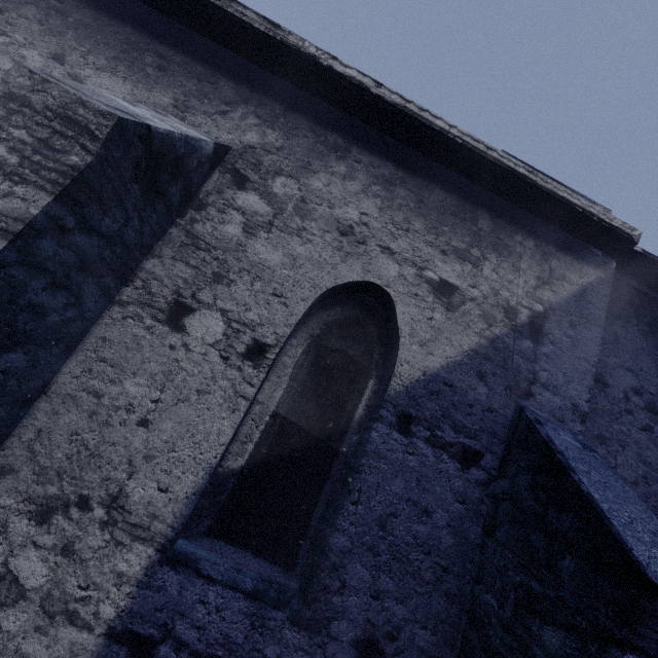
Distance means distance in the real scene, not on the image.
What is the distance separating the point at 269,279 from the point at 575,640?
3.12 meters

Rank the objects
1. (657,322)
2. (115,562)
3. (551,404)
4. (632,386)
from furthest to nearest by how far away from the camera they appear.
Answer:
(657,322)
(632,386)
(551,404)
(115,562)

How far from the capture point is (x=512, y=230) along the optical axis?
3.69 metres

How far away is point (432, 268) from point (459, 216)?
76 centimetres

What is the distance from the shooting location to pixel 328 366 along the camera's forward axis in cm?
327

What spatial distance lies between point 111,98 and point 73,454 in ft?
8.68

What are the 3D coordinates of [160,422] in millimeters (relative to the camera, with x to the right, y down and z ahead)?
(-1312, 726, 2568)

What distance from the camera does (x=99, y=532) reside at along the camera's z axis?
7.59ft

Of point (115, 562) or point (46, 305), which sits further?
point (115, 562)

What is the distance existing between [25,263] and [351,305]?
2.54 meters

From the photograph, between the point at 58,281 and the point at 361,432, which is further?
the point at 361,432

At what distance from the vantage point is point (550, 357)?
10.9 ft

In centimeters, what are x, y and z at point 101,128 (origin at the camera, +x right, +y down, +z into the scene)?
(-134, -118, 194)

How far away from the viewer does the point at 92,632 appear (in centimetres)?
216

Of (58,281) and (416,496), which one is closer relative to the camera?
(58,281)

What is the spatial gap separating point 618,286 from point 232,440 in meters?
4.95

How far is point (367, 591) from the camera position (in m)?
2.49

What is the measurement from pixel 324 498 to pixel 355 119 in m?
3.99

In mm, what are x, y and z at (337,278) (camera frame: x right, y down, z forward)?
(84, -489, 3164)

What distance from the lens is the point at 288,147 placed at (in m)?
3.48

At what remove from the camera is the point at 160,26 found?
11.9 feet

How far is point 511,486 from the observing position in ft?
8.77

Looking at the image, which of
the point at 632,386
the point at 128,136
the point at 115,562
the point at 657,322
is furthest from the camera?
the point at 657,322
